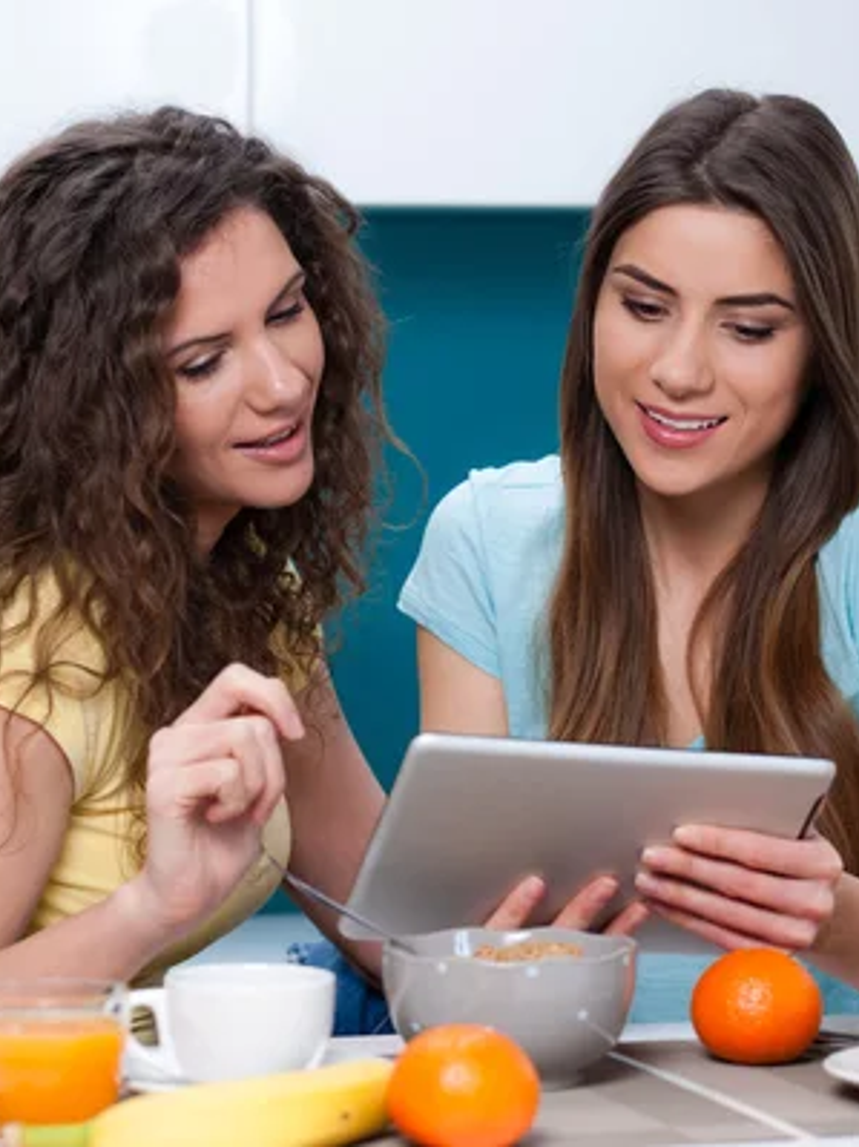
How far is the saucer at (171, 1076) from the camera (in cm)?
127.5
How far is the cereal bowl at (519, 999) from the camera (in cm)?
131.1
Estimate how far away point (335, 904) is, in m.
1.51
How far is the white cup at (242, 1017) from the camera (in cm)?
125.8
